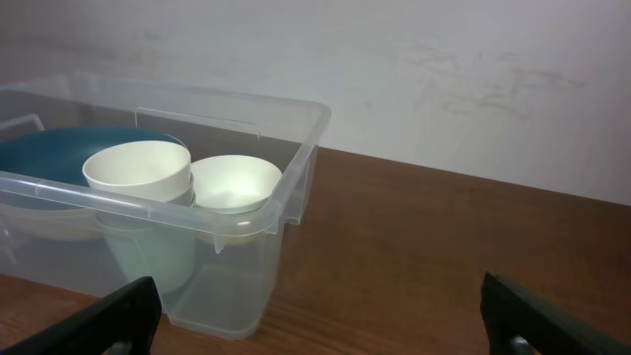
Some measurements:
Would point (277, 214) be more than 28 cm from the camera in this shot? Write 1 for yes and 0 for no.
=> 0
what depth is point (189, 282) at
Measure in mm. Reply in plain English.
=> The depth of point (189, 282) is 247 mm.
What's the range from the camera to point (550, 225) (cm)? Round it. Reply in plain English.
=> The estimated depth of point (550, 225) from the camera is 46 cm.
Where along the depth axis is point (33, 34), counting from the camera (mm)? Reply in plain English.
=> The z-distance from the camera to point (33, 34) is 728 mm.
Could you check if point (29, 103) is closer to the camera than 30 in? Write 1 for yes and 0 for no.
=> 1
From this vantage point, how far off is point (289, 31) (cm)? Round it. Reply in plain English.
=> In this image, the depth of point (289, 31) is roughly 57 cm.
